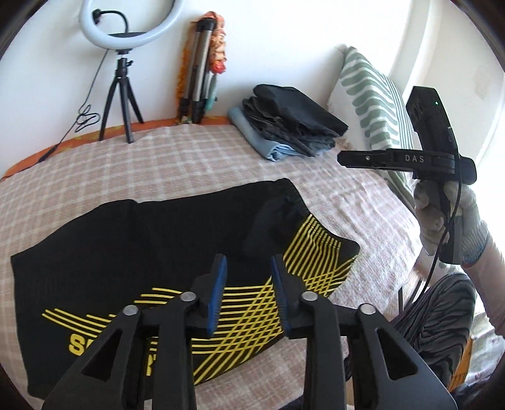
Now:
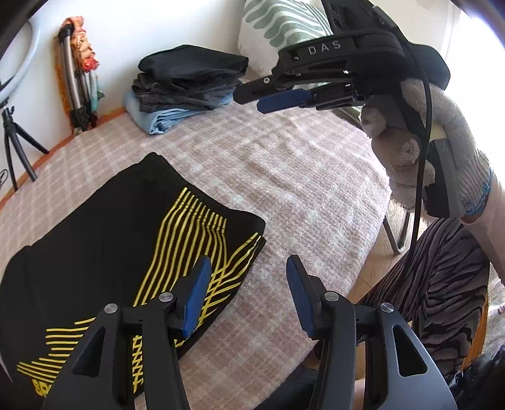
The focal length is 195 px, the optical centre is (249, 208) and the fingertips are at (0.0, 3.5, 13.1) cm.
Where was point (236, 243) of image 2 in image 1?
[343, 259]
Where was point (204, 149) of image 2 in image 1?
[309, 189]
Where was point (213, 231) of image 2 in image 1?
[330, 248]
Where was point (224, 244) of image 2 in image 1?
[336, 257]
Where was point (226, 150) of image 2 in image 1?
[324, 195]
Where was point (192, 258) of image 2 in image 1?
[313, 262]
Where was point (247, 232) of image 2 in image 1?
[352, 253]
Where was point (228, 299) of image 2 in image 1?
[331, 291]
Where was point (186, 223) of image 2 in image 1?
[311, 237]
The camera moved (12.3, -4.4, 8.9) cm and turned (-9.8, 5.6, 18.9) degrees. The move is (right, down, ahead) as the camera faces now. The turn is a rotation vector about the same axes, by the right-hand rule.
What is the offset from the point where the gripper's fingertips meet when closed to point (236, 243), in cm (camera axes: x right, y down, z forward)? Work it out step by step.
In image 1: (343, 259)
Lens distortion: too large to triangulate
Depth by eye ≈ 16.4 cm
Right of the camera = (x - centre x) · depth / focal length = (236 - 249) · 16.4 / 195 = -1.1 cm
Down from the camera = (y - centre y) · depth / focal length = (243 - 208) · 16.4 / 195 = 2.9 cm
Offset = (right, down, depth) - fingertips = (-1.1, 2.9, 16.4) - (0.0, 3.5, 13.1) = (-1.1, -0.6, 3.3) cm
If I closed now, would that point be between the fingertips? no
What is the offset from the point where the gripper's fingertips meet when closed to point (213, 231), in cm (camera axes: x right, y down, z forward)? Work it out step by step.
In image 1: (330, 248)
Lens distortion: too large to triangulate
Depth by eye ≈ 17.8 cm
Right of the camera = (x - centre x) · depth / focal length = (213 - 249) · 17.8 / 195 = -3.3 cm
Down from the camera = (y - centre y) · depth / focal length = (231 - 208) · 17.8 / 195 = 2.1 cm
Offset = (right, down, depth) - fingertips = (-3.3, 2.1, 17.8) - (0.0, 3.5, 13.1) = (-3.3, -1.4, 4.7) cm
If I closed now, would that point be between the fingertips? no
